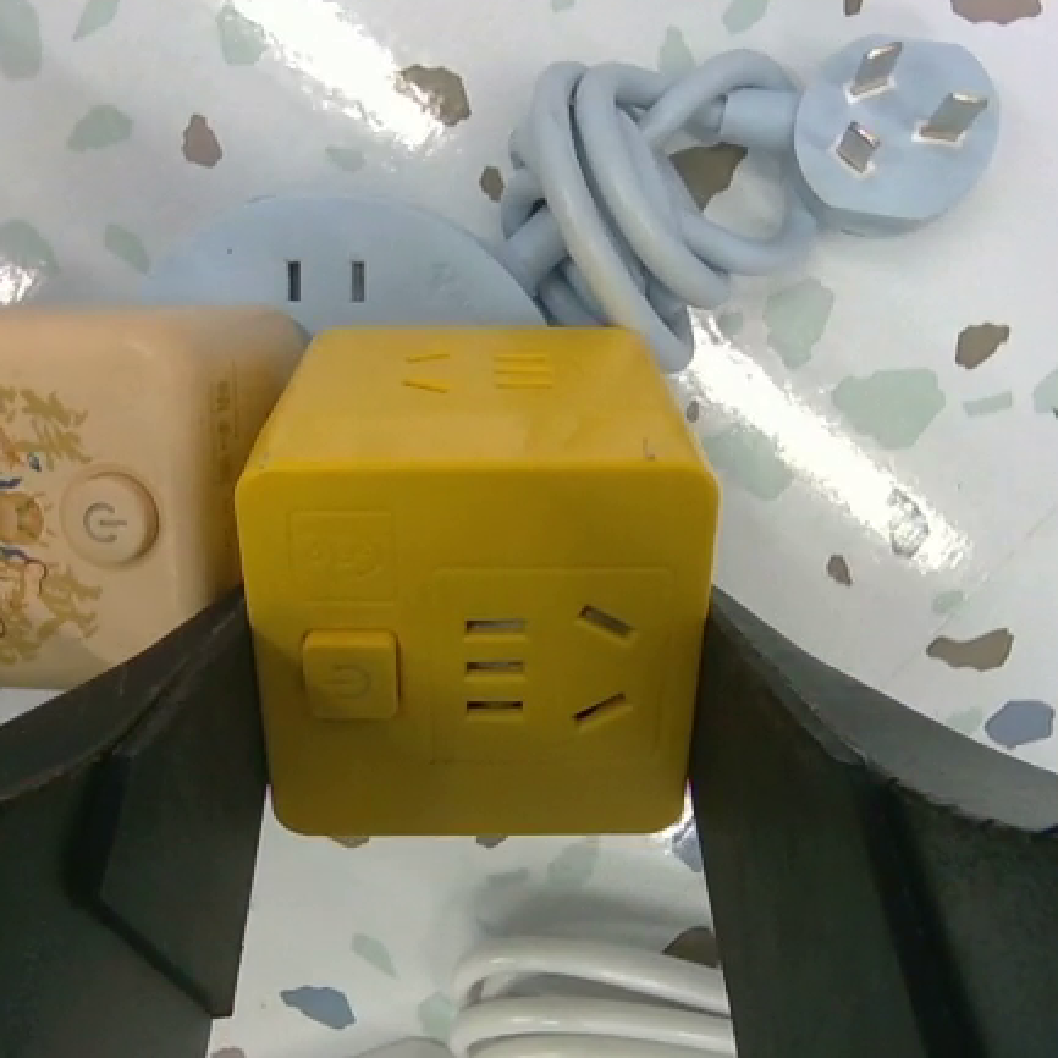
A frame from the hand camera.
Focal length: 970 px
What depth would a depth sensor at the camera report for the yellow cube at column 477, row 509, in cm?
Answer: 11.7 cm
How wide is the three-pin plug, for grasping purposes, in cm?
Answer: 4.1 cm
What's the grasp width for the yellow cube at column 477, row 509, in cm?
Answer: 5.8 cm
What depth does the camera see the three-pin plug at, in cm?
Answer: 19.2 cm
